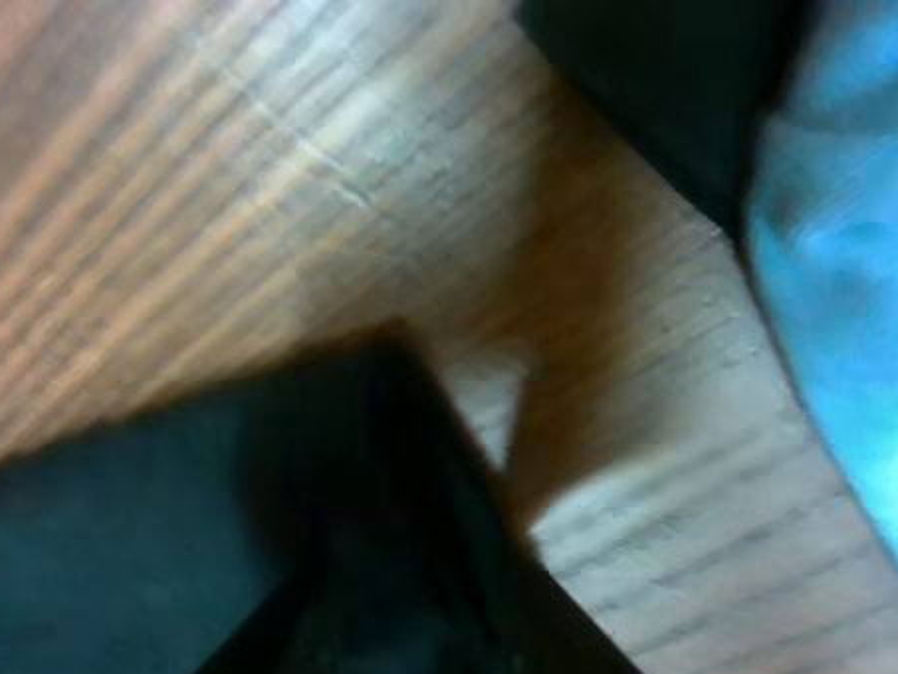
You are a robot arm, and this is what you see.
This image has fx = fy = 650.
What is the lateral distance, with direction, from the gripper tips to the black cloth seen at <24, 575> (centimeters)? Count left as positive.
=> 7.5
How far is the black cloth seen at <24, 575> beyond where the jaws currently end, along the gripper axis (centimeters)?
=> 2.1
